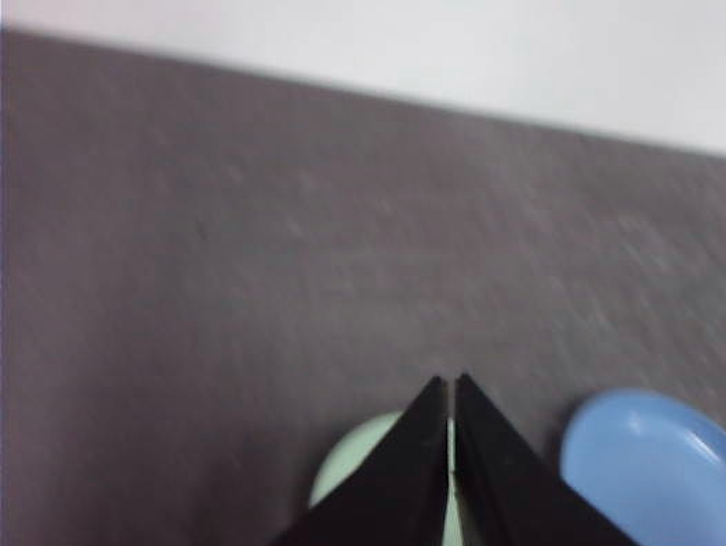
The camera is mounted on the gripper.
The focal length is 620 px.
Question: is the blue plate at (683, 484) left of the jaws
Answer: no

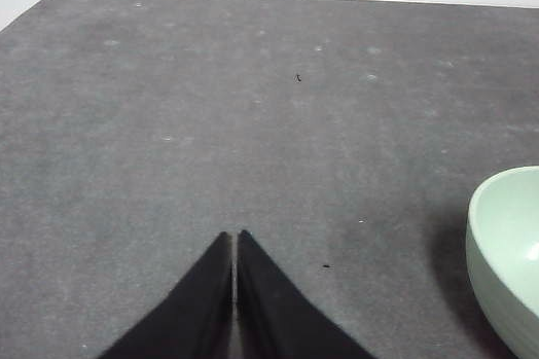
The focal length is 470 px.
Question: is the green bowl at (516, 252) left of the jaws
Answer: no

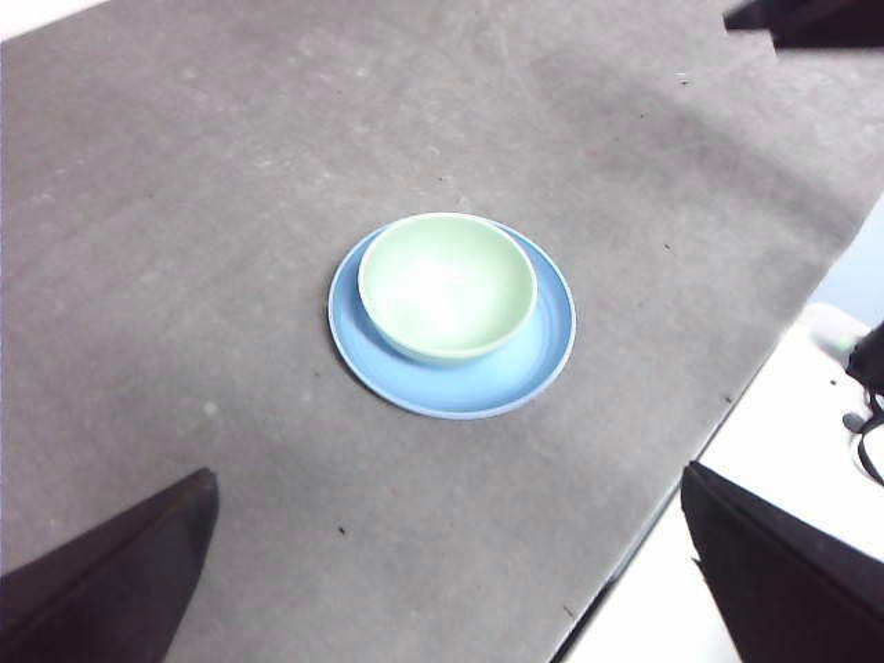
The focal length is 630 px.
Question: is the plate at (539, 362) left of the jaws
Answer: no

